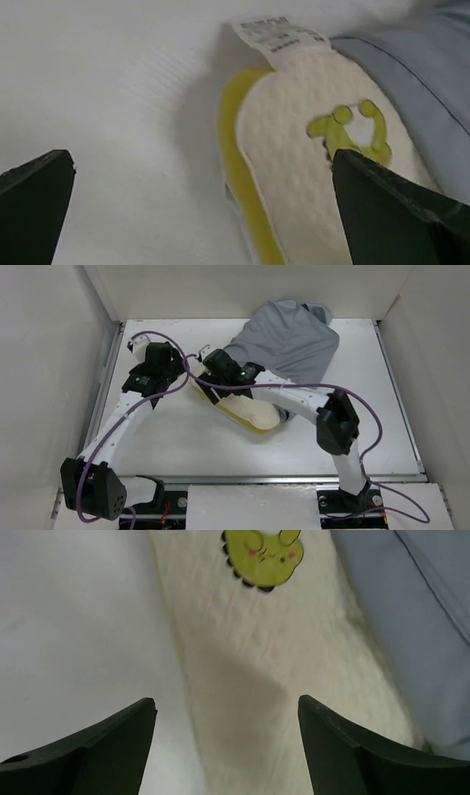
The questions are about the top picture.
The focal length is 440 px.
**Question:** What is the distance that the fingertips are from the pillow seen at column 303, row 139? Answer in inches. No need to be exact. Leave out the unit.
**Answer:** 5

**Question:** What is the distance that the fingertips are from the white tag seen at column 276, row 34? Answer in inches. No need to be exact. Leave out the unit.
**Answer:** 7

